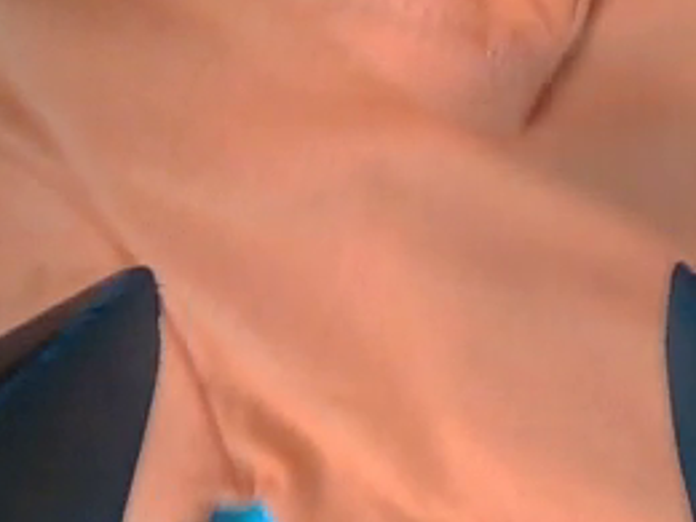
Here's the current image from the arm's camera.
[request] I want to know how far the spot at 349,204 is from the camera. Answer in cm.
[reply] 21.9
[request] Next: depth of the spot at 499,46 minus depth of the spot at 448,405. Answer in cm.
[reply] -4.9
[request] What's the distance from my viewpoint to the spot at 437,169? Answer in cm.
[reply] 20.5
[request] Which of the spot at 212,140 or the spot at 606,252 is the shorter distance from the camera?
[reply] spot at 606,252
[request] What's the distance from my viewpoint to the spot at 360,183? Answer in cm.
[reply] 21.5
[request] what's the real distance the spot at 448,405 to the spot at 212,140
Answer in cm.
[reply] 7.7
